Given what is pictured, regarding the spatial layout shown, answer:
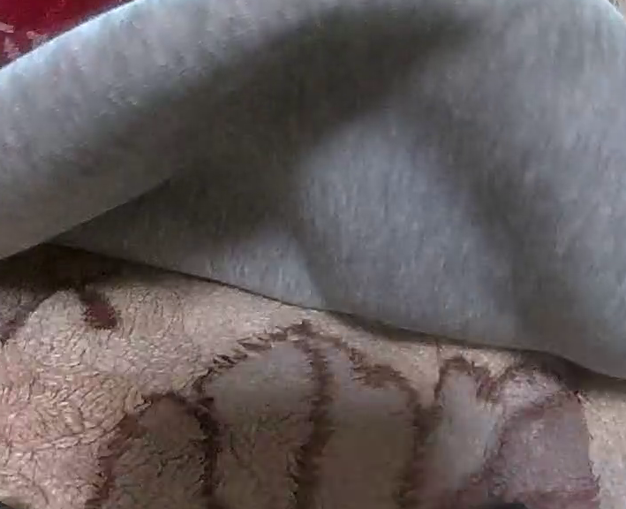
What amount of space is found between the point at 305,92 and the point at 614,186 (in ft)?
0.189

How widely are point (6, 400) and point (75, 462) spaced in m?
0.028

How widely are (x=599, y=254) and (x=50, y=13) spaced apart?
0.343m

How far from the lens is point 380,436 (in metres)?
0.124

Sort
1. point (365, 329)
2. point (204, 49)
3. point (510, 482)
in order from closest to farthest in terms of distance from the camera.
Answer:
point (204, 49), point (510, 482), point (365, 329)

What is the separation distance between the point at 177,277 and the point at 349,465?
8.0cm

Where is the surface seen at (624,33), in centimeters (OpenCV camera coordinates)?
(5.4, -4.0, 7.7)

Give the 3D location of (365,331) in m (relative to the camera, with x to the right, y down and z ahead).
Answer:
(0.015, 0.022, 0.154)

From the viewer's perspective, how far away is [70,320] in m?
0.142

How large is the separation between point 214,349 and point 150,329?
1.9 centimetres

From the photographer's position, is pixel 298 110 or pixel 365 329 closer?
pixel 298 110

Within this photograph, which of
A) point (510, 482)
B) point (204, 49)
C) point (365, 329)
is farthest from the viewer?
point (365, 329)

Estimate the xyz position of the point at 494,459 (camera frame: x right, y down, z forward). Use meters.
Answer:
(0.046, 0.048, 0.122)

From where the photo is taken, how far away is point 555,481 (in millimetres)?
119

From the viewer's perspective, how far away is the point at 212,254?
5.88 inches

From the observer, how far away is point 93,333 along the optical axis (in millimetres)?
139

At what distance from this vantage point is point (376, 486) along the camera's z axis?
11.2cm

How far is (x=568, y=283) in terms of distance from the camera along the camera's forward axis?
0.104 meters

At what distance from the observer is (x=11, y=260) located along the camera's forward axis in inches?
6.32

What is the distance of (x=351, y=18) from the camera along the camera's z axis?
7.3cm

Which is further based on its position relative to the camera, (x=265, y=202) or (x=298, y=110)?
(x=265, y=202)

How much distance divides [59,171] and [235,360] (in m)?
0.069
